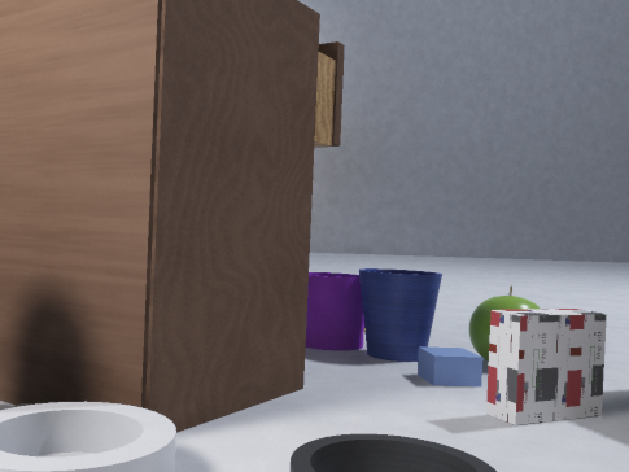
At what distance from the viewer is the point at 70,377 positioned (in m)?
0.407

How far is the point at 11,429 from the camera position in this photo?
331 millimetres

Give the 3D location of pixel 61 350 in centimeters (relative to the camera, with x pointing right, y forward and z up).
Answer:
(-16.6, 41.2, -7.5)

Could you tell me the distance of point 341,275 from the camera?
789 mm

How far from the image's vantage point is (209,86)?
414 millimetres

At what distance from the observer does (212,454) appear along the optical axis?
36.6cm

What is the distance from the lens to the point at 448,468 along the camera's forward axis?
322 millimetres

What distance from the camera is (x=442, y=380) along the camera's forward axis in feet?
1.886

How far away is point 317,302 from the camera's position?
0.720m

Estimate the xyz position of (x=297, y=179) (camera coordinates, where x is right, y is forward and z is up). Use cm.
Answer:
(-1.4, 51.2, 4.5)

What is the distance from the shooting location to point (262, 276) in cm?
47.5

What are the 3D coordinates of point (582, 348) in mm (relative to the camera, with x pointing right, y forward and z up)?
(197, 493, -83)
